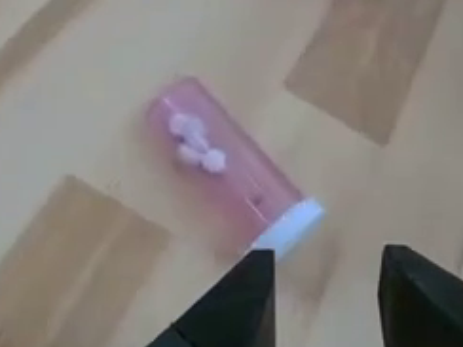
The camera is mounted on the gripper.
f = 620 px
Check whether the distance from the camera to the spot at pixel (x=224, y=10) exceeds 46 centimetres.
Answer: No
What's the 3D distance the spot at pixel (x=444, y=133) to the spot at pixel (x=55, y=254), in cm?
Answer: Close to 15.6 centimetres.
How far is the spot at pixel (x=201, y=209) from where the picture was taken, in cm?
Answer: Estimated at 20.0 centimetres.
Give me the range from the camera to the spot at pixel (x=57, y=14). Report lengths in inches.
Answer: Somewhere near 8.7 inches.
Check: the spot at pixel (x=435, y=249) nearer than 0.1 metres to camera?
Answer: No
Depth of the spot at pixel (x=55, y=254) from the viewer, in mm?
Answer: Somewhere near 181 millimetres.
